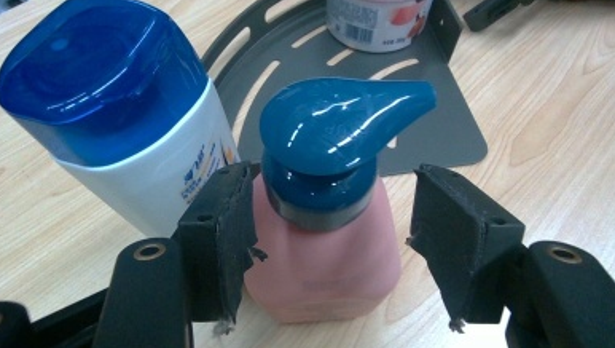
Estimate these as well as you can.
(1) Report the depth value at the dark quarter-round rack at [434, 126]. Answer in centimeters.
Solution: 27cm
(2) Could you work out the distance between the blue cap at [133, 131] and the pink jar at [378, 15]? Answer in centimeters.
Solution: 25cm
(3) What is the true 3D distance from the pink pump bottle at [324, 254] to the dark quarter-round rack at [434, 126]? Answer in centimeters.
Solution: 19cm
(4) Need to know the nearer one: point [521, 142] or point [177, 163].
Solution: point [177, 163]
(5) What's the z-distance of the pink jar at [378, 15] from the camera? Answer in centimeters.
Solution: 28cm
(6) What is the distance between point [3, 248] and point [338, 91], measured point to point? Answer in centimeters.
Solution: 27cm
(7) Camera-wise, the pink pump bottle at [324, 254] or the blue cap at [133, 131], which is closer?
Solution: the blue cap
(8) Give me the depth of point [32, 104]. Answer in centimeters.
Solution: 7cm
